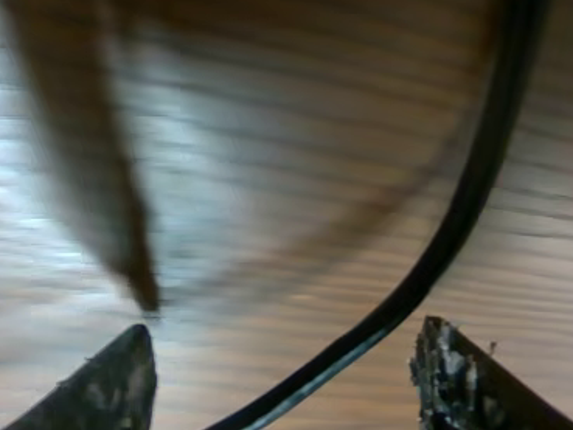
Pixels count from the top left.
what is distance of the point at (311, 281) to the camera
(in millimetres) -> Its depth is about 100 mm.
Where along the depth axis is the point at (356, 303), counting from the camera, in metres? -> About 0.108 m.
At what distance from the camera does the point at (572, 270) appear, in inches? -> The depth is 4.4 in.
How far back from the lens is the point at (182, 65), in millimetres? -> Somewhere near 64 mm.
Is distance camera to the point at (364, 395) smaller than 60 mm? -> No
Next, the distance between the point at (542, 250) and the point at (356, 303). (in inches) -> approx 1.6 in
